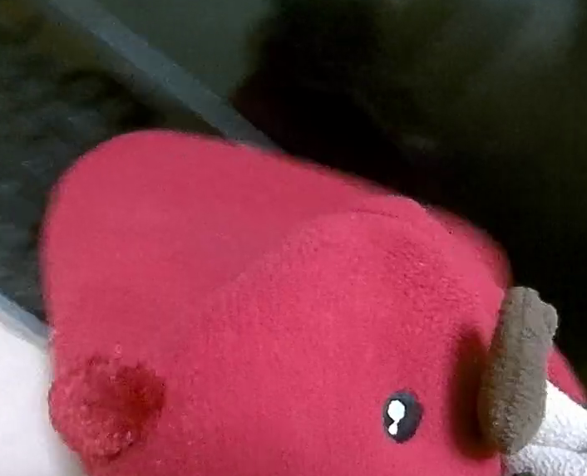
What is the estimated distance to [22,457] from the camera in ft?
0.697

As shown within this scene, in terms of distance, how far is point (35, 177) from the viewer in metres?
0.265

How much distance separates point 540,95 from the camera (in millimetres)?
313

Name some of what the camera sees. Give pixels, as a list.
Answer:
- beige antler [572,444]
- red fleece garment [269,379]

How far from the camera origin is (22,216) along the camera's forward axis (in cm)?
25.3

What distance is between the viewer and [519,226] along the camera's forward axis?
1.108ft
